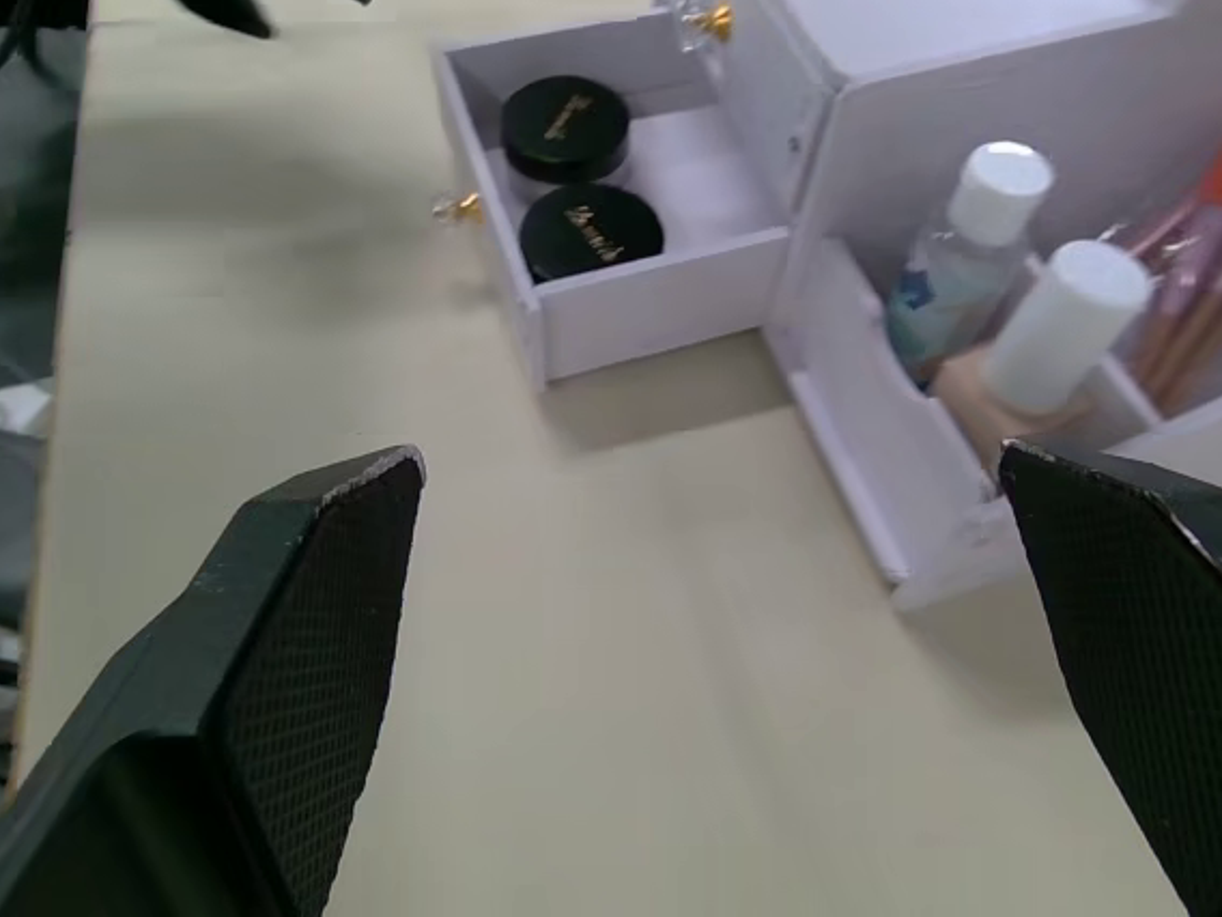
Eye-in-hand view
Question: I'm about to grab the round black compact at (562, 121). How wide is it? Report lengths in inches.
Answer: 2 inches

